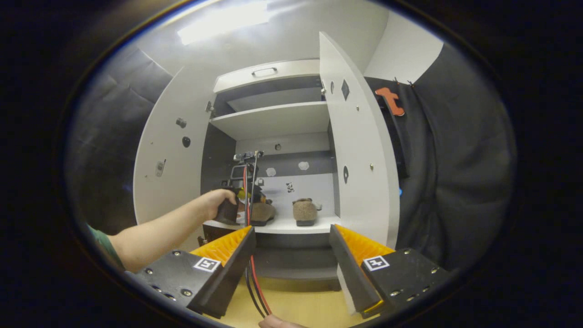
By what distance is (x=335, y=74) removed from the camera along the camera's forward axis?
0.815 feet

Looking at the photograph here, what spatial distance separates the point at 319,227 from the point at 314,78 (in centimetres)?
61.5

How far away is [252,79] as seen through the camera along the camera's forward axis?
1.616 feet

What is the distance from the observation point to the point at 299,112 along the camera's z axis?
509 millimetres

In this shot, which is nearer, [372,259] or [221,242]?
[372,259]

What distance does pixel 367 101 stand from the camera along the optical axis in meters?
0.14

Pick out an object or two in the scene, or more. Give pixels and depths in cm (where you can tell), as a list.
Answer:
- cabinet (273, 120): 56.5 cm
- wooden floor (296, 310)

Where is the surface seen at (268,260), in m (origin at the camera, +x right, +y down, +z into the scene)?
(-0.095, 0.416, 0.458)

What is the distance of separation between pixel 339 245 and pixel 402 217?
2.718ft

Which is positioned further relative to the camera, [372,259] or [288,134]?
[288,134]

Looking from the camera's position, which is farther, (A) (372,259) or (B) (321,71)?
(B) (321,71)

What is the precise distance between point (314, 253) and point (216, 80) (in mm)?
1010

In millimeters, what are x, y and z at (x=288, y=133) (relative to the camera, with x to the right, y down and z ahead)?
(-20, -194, 702)

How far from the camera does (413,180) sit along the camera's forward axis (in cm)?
63.3

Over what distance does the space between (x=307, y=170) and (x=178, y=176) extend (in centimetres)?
52.8

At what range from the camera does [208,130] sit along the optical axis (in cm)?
50.3

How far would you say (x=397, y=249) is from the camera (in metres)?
0.58

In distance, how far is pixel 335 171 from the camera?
545 mm
